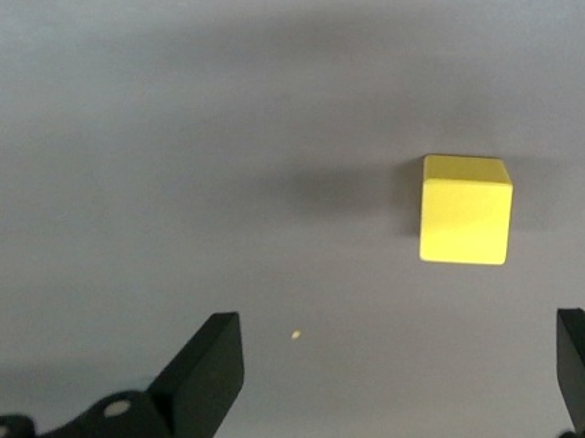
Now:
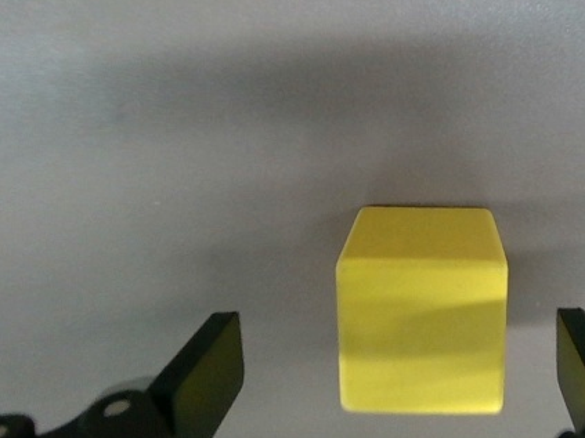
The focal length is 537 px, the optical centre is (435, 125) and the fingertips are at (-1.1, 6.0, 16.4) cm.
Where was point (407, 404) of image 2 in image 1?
[453, 257]
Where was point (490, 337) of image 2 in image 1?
[503, 221]
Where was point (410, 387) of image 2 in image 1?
[456, 247]
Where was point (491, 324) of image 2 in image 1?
[505, 213]
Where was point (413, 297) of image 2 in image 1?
[462, 200]
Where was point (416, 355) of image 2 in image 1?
[461, 231]
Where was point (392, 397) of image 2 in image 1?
[446, 252]
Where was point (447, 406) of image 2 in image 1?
[474, 259]
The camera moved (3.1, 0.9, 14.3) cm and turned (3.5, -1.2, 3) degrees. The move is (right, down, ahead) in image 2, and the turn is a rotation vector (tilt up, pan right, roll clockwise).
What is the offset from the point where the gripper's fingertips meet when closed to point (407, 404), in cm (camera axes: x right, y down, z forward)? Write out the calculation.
In image 1: (453, 257)
Lens distortion: small
Corrected for the turn = (453, 257) rotated by (-3.5, 1.2, -3) degrees = (473, 291)
Shift in y = 291 − 404 = -113 px
Pixels from centre = 291 − 125 = 166 px
Depth = (focal length × move down − pixels from centre × move ahead) / shift = (537 × 0.9 − 166 × 14.3) / (-113) = (483.3 − 2373.8) / (-113) = -1890.5 / (-113) = 16.7 cm
Right of the camera = (x − centre x) × depth / focal length = (407 − 435) × 16.7 / 537 = -0.9 cm
Down from the camera = (y − centre y) × depth / focal length = (404 − 125) × 16.7 / 537 = 8.7 cm
Offset = (right, down, depth) − fingertips = (-0.9, 8.7, 16.7) − (-1.1, 6.0, 16.4) = (0.2, 2.7, 0.3) cm
Is that point where the fingertips would close? no
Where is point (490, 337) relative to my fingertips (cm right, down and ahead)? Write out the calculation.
In image 1: (503, 221)
Lens distortion: small
Corrected for the turn = (503, 221) rotated by (-3.5, 1.2, -3) degrees = (521, 252)
Shift in y = 252 − 337 = -85 px
Pixels from centre = 252 − 125 = 127 px
Depth = (focal length × move down − pixels from centre × move ahead) / shift = (537 × 0.9 − 127 × 14.3) / (-85) = (483.3 − 1816.1) / (-85) = -1332.8 / (-85) = 15.7 cm
Right of the camera = (x − centre x) × depth / focal length = (490 − 435) × 15.7 / 537 = 1.6 cm
Down from the camera = (y − centre y) × depth / focal length = (337 − 125) × 15.7 / 537 = 6.2 cm
Offset = (right, down, depth) − fingertips = (1.6, 6.2, 15.7) − (-1.1, 6.0, 16.4) = (2.7, 0.2, -0.7) cm
Is that point where the fingertips would close? maybe
